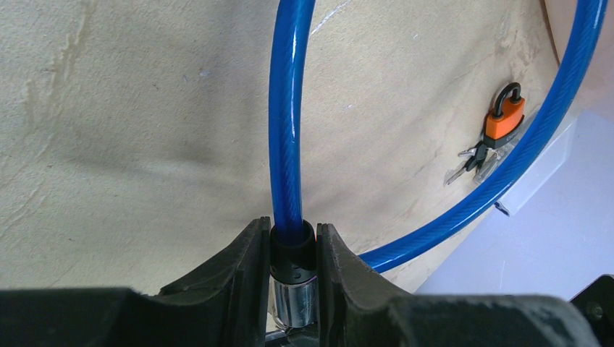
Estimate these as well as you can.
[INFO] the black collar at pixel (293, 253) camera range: 13.2 centimeters
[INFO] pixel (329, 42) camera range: 15.2 centimeters
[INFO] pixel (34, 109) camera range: 10.0 centimeters
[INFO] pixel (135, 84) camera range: 11.3 centimeters
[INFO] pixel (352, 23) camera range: 15.3 centimeters
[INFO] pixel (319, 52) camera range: 15.2 centimeters
